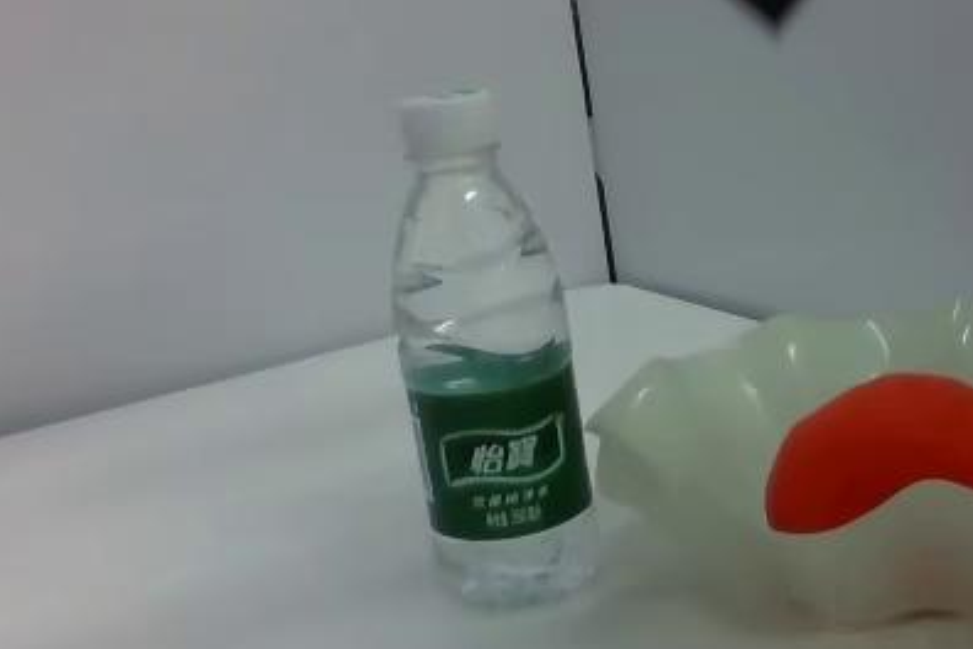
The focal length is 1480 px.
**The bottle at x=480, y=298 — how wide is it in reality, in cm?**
~5.8 centimetres.

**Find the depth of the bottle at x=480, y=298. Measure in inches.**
~19.4 inches.

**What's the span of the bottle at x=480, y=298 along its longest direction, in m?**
~0.176 metres.

